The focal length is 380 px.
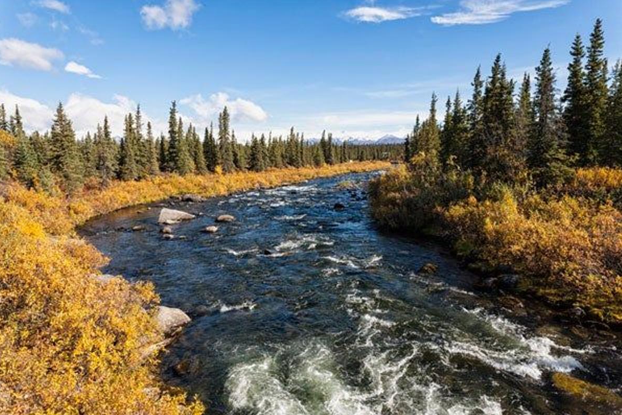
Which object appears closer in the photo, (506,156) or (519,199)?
(519,199)

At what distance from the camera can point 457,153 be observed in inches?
2185

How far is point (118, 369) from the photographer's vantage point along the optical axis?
11594 millimetres

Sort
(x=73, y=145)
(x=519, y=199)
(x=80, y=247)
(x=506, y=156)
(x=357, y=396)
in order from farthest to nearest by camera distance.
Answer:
1. (x=73, y=145)
2. (x=506, y=156)
3. (x=519, y=199)
4. (x=80, y=247)
5. (x=357, y=396)

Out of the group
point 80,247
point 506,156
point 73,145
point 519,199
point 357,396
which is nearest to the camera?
point 357,396

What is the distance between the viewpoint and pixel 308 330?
656 inches

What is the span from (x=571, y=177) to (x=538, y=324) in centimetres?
2218

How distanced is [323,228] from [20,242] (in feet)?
81.7

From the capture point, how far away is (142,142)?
3116 inches

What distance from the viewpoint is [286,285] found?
21.9 metres

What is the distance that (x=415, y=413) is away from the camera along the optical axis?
11.4 meters

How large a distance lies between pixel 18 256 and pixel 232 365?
8358 mm

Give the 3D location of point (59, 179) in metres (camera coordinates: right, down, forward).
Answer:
(-34.67, -3.85, 52.49)

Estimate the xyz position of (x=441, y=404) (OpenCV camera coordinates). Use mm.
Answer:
(4063, 6110, 11809)

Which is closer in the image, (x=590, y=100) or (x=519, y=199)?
(x=519, y=199)

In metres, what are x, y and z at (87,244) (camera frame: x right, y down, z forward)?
(-17.84, 2.95, 30.36)

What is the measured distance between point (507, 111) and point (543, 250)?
30.3 metres

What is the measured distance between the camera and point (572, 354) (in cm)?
1447

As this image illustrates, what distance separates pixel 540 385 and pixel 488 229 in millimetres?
14359

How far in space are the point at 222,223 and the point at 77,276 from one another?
26510 mm

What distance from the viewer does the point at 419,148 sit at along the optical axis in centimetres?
7717

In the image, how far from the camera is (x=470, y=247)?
27.2 meters

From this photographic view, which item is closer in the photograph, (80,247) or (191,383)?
(191,383)
